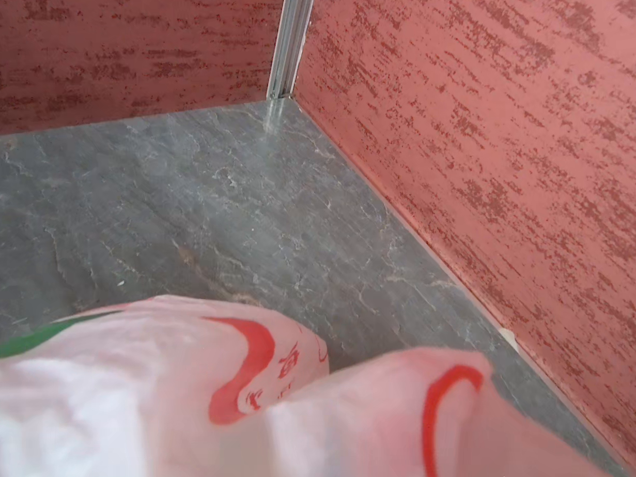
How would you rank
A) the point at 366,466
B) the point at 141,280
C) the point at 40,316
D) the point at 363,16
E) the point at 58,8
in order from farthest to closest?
the point at 363,16, the point at 58,8, the point at 141,280, the point at 40,316, the point at 366,466

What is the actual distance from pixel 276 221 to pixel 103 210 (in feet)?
0.637

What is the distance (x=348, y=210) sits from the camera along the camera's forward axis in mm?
527

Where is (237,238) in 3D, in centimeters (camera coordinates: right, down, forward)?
(-9.7, -0.2, 44.3)

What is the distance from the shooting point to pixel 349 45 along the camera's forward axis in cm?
54.4

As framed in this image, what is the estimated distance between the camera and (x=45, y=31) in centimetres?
43.8

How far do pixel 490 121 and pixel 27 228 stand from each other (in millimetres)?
522

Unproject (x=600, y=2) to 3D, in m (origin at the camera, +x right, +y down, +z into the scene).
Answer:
(0.264, -0.206, 0.291)

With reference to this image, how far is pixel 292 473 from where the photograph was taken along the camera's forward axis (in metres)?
0.139

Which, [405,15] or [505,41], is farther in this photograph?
[405,15]

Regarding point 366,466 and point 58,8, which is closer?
point 366,466

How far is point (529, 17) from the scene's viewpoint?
0.339 meters

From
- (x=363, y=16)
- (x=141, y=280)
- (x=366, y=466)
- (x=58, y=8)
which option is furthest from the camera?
(x=363, y=16)

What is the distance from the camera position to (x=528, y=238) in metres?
0.421

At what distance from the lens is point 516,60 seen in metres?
0.363

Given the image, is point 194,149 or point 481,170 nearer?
point 481,170

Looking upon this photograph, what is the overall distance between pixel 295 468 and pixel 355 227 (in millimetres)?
388

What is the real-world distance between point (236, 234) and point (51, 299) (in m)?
0.183

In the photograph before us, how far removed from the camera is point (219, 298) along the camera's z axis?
0.391 m

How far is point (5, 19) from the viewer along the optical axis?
0.410 meters

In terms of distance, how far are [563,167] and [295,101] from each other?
0.500m

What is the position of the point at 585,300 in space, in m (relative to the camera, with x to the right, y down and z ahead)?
(0.321, 0.069, 0.393)

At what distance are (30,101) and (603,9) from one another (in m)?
0.668
